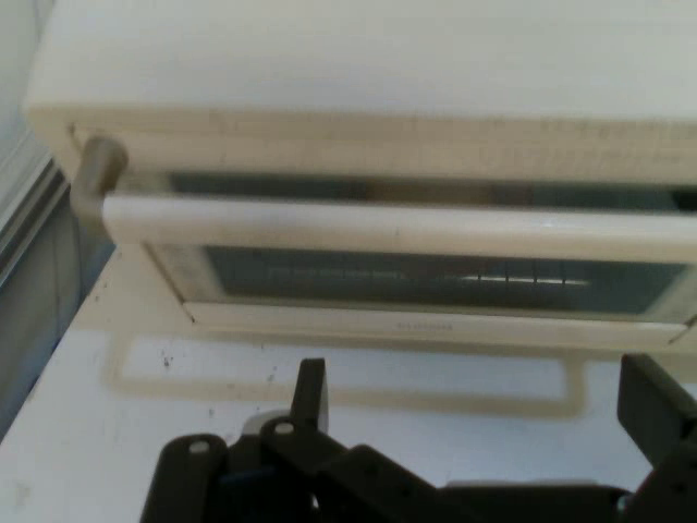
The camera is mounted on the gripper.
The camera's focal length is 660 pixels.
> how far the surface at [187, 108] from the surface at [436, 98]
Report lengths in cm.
11.6
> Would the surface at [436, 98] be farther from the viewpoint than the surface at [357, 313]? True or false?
False
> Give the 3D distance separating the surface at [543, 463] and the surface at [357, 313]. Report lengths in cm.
19.2
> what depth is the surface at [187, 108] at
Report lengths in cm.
31.1
